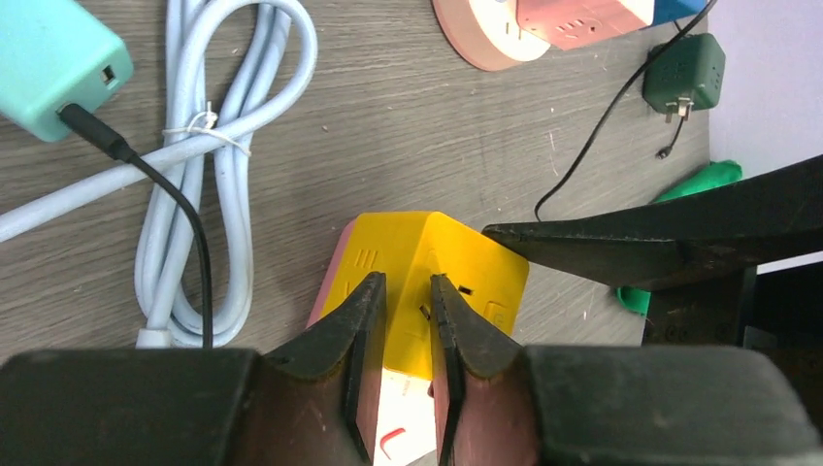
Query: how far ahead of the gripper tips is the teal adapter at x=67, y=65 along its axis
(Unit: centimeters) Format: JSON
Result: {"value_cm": 3.9}
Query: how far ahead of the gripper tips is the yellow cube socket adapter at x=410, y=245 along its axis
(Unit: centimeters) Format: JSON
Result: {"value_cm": 1.2}
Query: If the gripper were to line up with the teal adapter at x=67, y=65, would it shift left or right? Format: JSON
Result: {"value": "left"}
